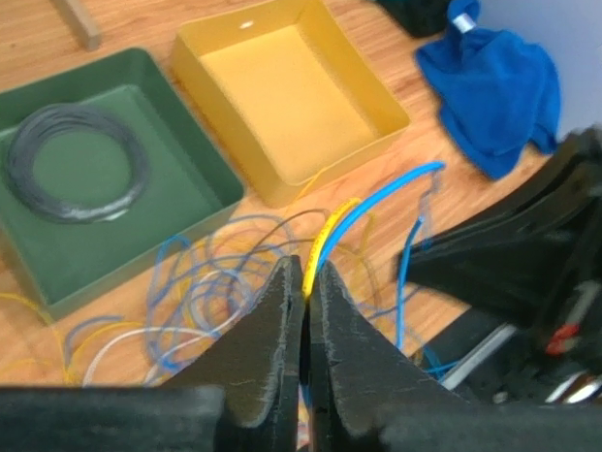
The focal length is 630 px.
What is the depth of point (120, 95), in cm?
62.8
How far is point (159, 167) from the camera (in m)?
0.610
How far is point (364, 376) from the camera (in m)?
0.079
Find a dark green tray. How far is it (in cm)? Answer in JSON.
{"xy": [75, 260], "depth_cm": 54.1}
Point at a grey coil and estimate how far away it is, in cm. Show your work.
Position in the image: (57, 119)
Opposite edges: (10, 141), (143, 189)
Size in the image = √((143 - 10)² + (189 - 141)²) = 141 px
True size ≈ 12.3 cm
Distance from the camera = focal length × true size / size in the image = 630 × 12.3 / 141 = 55.0 cm
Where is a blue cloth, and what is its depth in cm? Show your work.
Position in the image: (489, 71)
Opposite edges: (452, 1), (524, 146)
Size in the image = √((524 - 452)² + (146 - 1)²) = 162 px
True size ≈ 20.9 cm
Distance from the camera = focal length × true size / size in the image = 630 × 20.9 / 162 = 81.3 cm
